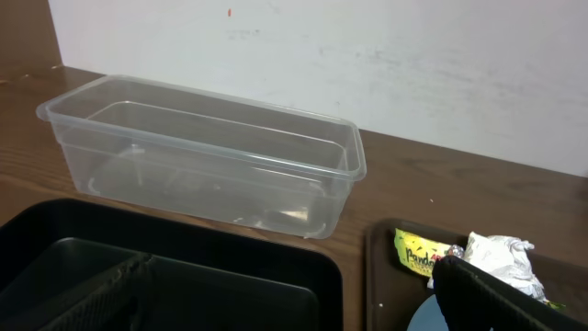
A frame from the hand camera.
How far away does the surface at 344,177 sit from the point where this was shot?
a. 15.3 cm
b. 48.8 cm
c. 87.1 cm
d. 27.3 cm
d.
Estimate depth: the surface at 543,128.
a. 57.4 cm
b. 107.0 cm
a.
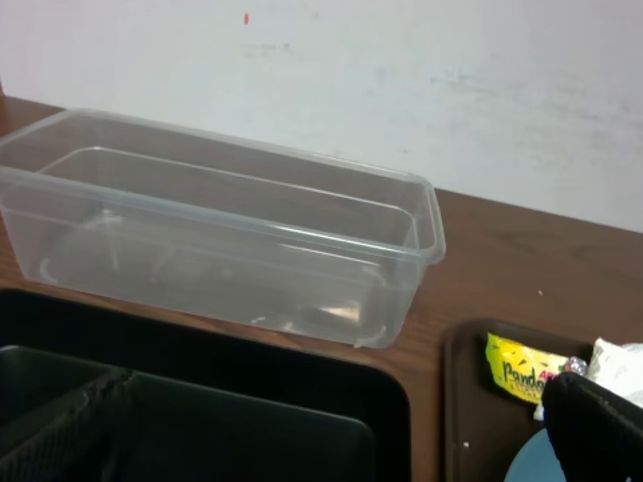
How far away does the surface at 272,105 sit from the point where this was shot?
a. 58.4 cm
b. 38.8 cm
a.
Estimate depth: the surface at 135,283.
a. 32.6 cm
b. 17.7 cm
a.
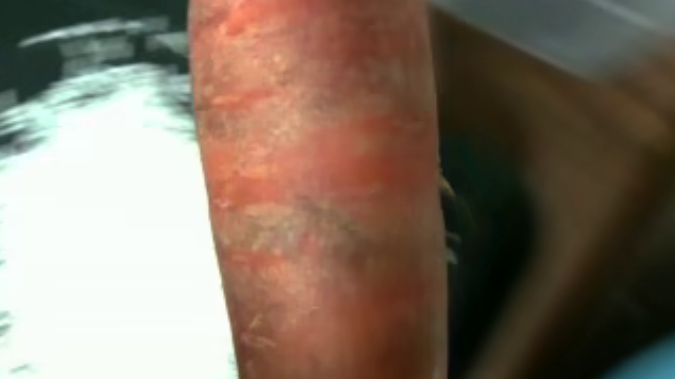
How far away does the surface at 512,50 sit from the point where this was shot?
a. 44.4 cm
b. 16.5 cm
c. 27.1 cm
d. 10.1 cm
c.
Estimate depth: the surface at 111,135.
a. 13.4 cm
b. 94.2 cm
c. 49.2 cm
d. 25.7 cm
d.
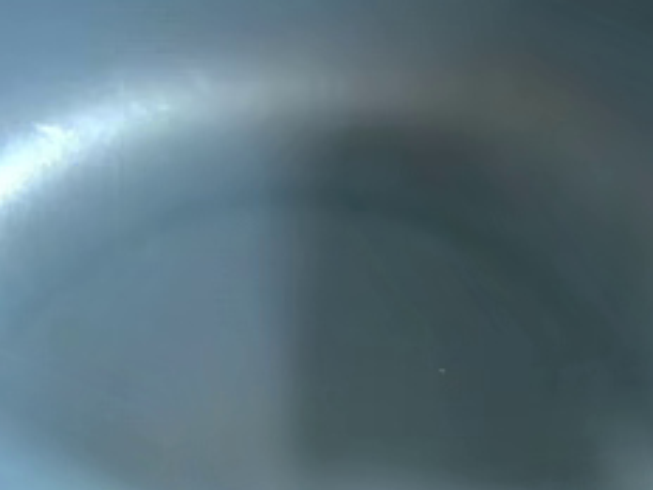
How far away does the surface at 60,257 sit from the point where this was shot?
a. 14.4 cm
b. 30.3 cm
a.
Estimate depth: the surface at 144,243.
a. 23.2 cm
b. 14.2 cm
b.
